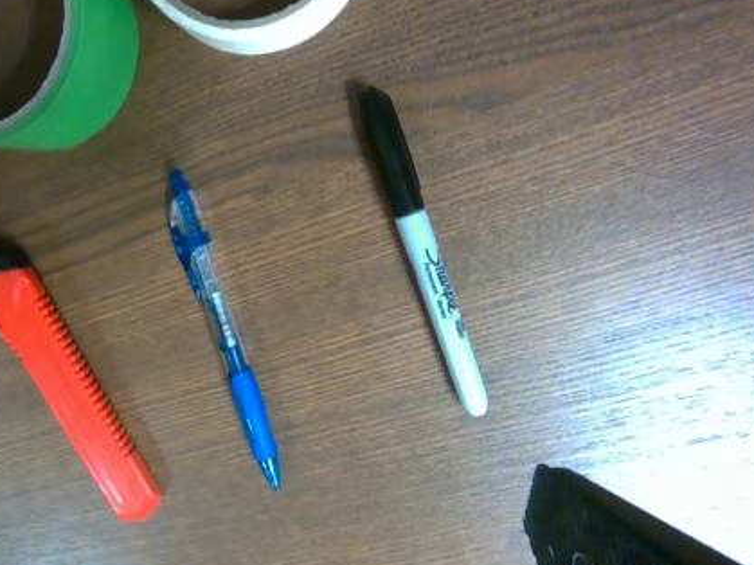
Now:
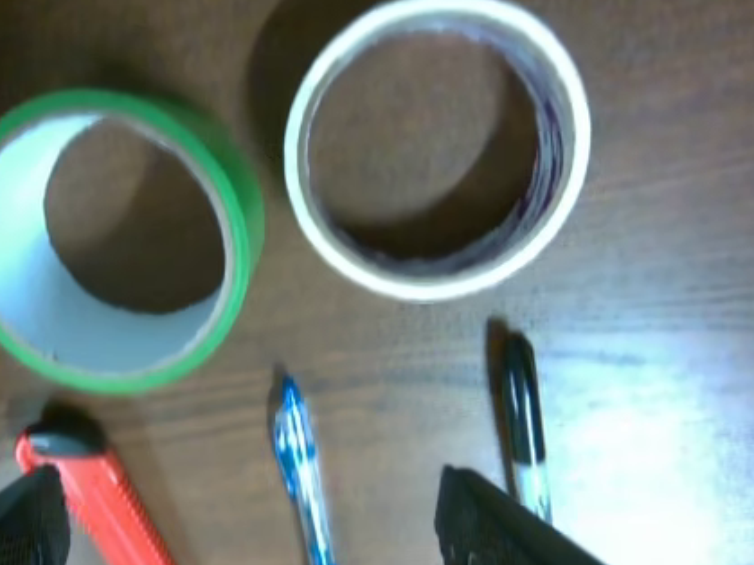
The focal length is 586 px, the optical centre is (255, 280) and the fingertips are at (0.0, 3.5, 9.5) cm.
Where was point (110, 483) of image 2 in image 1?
[29, 295]
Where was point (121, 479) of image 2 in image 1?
[43, 297]
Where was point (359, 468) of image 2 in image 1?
[258, 259]
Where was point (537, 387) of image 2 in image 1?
[403, 139]
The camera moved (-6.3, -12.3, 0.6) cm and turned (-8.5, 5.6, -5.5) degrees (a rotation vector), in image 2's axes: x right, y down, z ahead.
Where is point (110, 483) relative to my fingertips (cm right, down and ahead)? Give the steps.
In image 1: (29, 295)
Lens distortion: small
With the camera's turn undone = (29, 295) rotated by (8.5, -5.6, 5.5) degrees = (-38, 181)
Shift in y = 181 - 483 = -302 px
Pixels from centre = 181 - 280 = -99 px
Depth = (focal length × move down - pixels from centre × move ahead) / shift = (586 × (-12.3) - (-99) × 0.6) / (-302) = (-7207.8 - (-59.4)) / (-302) = -7148.4 / (-302) = 23.7 cm
Right of the camera = (x - centre x) × depth / focal length = (110 - 255) × 23.7 / 586 = -5.9 cm
Down from the camera = (y - centre y) × depth / focal length = (483 - 280) × 23.7 / 586 = 8.2 cm
Offset = (right, down, depth) - fingertips = (-5.9, 8.2, 23.7) - (0.0, 3.5, 9.5) = (-5.9, 4.7, 14.2) cm
Would closing now pinch that exact spot? no
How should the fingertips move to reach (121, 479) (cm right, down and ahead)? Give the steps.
In image 1: (43, 297)
Lens distortion: small
With the camera's turn undone = (43, 297) rotated by (8.5, -5.6, 5.5) degrees = (-23, 184)
Shift in y = 184 - 479 = -295 px
Pixels from centre = 184 - 280 = -96 px
Depth = (focal length × move down - pixels from centre × move ahead) / shift = (586 × (-12.3) - (-96) × 0.6) / (-295) = (-7207.8 - (-57.6)) / (-295) = -7150.2 / (-295) = 24.2 cm
Right of the camera = (x - centre x) × depth / focal length = (121 - 255) × 24.2 / 586 = -5.5 cm
Down from the camera = (y - centre y) × depth / focal length = (479 - 280) × 24.2 / 586 = 8.2 cm
Offset = (right, down, depth) - fingertips = (-5.5, 8.2, 24.2) - (0.0, 3.5, 9.5) = (-5.5, 4.7, 14.7) cm
Would closing now pinch that exact spot? no
